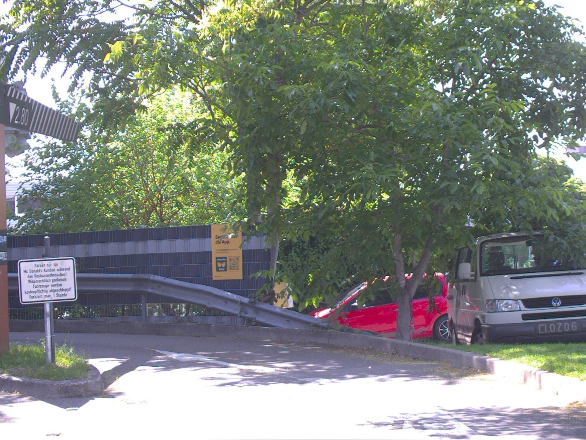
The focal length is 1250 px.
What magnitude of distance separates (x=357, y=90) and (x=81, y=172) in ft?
39.3

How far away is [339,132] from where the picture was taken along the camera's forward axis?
1577cm

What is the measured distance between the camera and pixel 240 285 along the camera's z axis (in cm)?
1930

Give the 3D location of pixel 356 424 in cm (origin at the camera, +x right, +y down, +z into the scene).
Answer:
(51, 164, 1012)

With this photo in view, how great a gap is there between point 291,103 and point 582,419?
7138 mm

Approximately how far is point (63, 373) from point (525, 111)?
652 centimetres

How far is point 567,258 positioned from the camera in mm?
16564

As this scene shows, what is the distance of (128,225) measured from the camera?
81.3ft

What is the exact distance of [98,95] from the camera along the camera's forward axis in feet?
85.5

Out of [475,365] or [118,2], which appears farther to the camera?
[118,2]

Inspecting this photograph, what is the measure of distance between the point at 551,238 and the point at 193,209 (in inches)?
368

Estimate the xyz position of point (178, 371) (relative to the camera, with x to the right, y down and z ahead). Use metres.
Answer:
(-1.33, 1.75, 14.66)

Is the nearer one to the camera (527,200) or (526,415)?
(526,415)

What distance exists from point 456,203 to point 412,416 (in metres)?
5.75

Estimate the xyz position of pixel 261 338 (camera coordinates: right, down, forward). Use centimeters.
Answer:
(-44, 165, 1765)

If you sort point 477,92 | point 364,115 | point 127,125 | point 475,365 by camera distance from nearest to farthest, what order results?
point 475,365 → point 364,115 → point 477,92 → point 127,125

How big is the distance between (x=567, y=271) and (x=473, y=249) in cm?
135

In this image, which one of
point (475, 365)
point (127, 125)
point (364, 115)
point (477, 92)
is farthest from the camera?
point (127, 125)

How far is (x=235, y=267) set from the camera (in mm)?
19284

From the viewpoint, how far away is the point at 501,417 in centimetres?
1019

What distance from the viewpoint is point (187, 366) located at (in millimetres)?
14916

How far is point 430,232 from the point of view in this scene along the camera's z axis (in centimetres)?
1582
